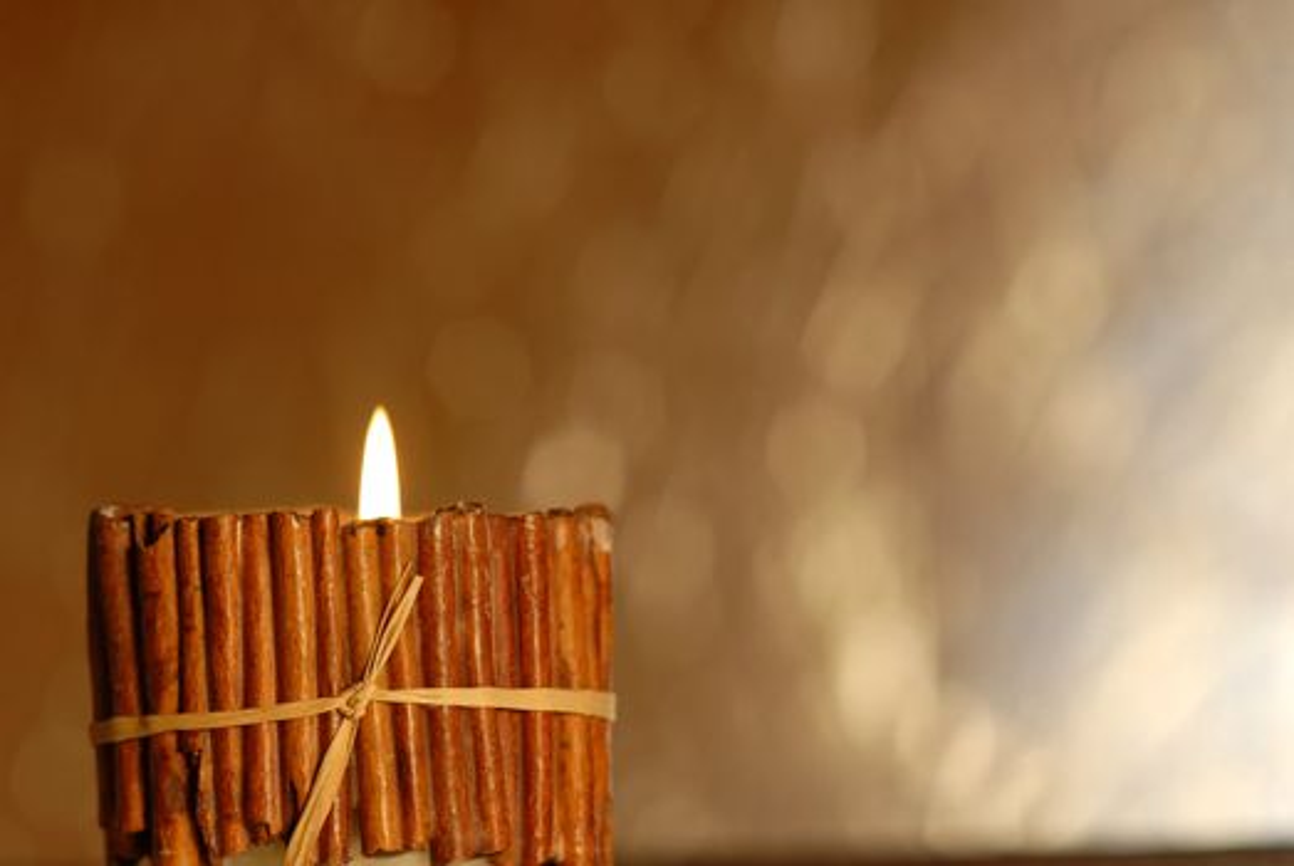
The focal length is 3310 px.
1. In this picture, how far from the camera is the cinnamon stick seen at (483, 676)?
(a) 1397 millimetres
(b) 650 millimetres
(b)
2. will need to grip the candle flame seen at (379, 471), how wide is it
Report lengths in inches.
0.3 inches
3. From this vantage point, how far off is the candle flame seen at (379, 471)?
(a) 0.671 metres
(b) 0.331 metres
(a)
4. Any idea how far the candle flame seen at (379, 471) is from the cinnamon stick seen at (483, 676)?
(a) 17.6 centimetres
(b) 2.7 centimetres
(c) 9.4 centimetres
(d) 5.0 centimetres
(d)
